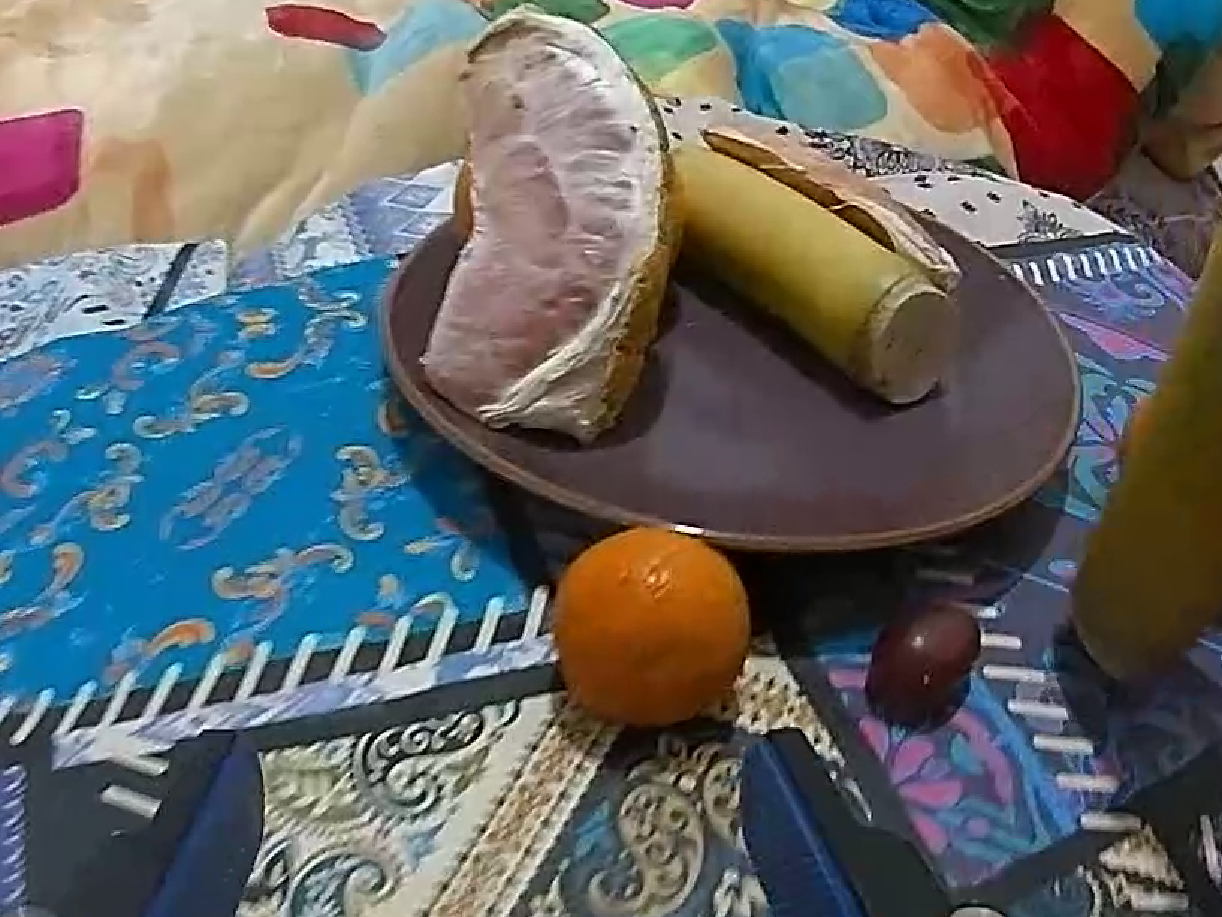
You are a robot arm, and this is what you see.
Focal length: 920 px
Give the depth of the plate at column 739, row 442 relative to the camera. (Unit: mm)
224
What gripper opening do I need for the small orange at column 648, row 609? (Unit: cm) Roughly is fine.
3
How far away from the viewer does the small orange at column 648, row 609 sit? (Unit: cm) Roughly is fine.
16
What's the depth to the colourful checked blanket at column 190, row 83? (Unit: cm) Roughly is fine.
47
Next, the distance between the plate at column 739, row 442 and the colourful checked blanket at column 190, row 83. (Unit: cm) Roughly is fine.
41
